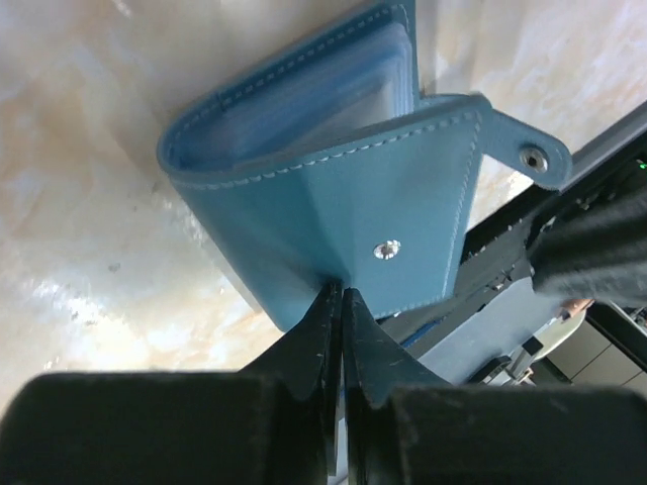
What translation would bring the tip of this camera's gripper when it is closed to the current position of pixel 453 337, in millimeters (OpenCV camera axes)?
(118, 71, 260)

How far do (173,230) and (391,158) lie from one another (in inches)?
2.63

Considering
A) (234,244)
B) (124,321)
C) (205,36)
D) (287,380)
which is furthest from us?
(124,321)

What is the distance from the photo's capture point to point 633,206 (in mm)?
86

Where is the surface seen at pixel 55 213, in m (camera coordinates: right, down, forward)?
(-0.062, -0.007, 0.103)

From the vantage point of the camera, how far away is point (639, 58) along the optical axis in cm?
23.4

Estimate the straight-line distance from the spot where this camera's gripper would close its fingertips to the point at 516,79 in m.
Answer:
0.117

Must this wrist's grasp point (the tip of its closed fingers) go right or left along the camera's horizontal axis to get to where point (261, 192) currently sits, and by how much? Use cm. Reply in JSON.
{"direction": "left", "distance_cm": 2.0}

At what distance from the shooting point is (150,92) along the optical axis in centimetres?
9.6

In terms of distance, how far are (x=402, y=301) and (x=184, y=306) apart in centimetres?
7.8

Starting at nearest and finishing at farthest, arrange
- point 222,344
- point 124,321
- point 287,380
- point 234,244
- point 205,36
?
point 287,380 < point 205,36 < point 234,244 < point 124,321 < point 222,344

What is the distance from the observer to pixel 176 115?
103 mm

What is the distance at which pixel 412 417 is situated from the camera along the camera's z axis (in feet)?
0.104

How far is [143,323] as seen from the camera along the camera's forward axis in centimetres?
14.8

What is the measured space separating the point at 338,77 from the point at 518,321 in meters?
0.543

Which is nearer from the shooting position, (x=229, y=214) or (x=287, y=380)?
(x=287, y=380)

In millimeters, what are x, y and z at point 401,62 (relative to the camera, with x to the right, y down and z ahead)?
(21, -48, 114)

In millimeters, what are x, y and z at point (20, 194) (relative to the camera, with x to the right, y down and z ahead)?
(-65, -10, 96)

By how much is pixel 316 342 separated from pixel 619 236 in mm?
66

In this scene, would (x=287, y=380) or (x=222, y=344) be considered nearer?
(x=287, y=380)

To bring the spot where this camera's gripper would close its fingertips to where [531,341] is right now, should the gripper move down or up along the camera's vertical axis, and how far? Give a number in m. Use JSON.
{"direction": "down", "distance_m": 0.154}

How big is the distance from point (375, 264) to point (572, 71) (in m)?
0.148

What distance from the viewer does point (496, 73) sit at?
0.166m

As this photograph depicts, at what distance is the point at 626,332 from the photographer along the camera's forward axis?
411.6cm

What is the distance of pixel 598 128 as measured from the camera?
0.896 feet

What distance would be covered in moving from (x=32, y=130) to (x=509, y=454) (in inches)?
3.90

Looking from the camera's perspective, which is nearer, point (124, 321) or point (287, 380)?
point (287, 380)
